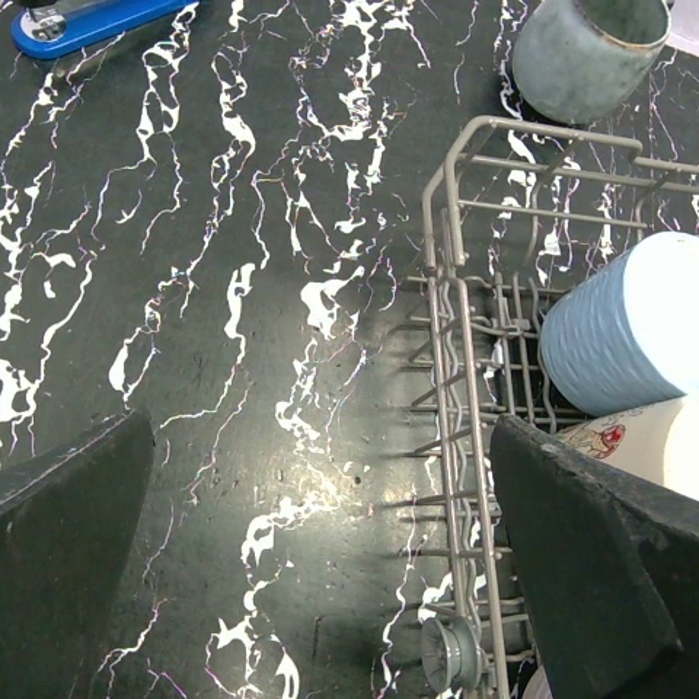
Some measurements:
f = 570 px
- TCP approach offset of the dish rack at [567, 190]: 12 inches
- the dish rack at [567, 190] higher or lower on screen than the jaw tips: higher
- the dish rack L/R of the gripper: right
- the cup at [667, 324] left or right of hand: right
